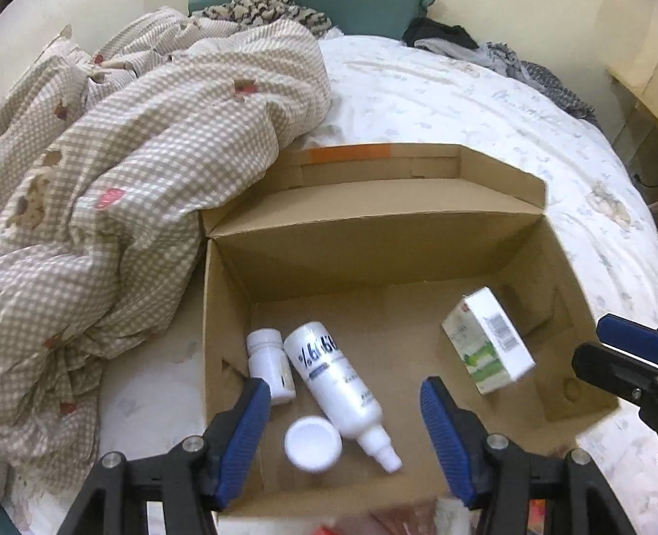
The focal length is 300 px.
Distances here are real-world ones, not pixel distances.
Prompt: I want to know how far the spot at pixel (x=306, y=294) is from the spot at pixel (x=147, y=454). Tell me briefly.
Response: roughly 21.9 centimetres

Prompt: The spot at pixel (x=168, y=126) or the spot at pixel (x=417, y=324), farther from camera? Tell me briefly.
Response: I think the spot at pixel (x=417, y=324).

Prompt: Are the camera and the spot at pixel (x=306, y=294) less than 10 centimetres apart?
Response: No

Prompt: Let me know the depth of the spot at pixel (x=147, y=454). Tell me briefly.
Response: Its depth is about 19.8 centimetres.

